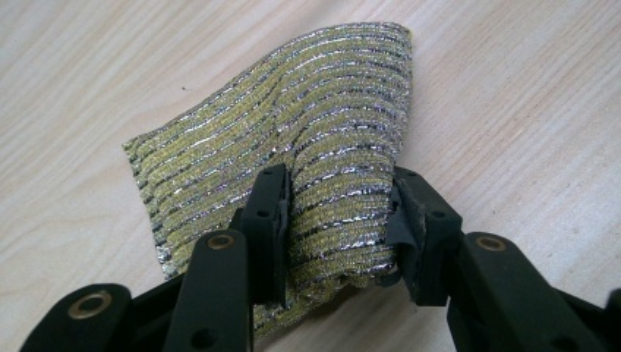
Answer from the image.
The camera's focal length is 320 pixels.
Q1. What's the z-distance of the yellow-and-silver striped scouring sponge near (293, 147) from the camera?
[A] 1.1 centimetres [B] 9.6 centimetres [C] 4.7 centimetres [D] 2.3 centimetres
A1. B

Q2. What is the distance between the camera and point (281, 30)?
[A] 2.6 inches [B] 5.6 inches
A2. B

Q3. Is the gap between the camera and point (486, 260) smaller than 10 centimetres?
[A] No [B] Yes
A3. B

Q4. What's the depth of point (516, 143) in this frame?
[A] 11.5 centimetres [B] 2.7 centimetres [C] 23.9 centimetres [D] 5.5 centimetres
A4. A

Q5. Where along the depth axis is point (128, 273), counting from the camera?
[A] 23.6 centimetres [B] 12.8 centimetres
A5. B

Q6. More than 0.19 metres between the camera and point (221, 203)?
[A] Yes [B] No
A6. B

